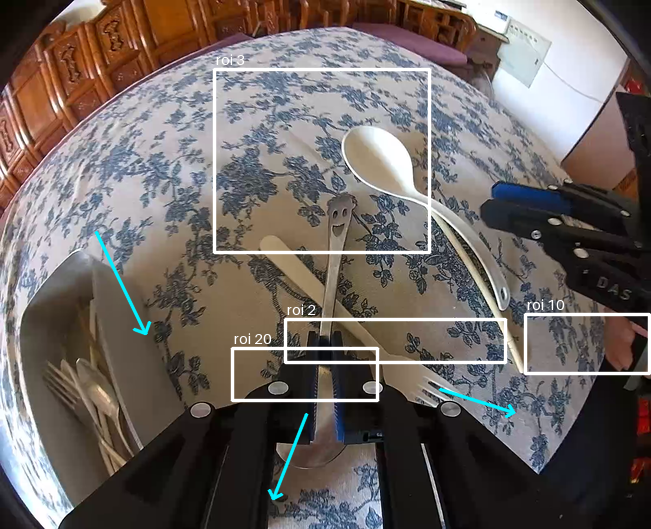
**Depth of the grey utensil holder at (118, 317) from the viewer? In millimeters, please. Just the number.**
102

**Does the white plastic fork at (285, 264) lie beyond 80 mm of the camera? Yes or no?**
yes

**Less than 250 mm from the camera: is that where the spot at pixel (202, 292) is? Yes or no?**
yes

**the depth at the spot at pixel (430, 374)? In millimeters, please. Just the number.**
131

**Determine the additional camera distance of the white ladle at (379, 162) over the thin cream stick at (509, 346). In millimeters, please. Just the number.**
37

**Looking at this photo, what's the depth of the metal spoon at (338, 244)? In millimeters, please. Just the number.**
160

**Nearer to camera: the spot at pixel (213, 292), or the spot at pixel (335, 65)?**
spot at pixel (213, 292)

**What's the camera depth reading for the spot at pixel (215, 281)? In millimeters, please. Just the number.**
151

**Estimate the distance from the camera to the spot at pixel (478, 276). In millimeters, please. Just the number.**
153

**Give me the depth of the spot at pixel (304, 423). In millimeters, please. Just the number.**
67

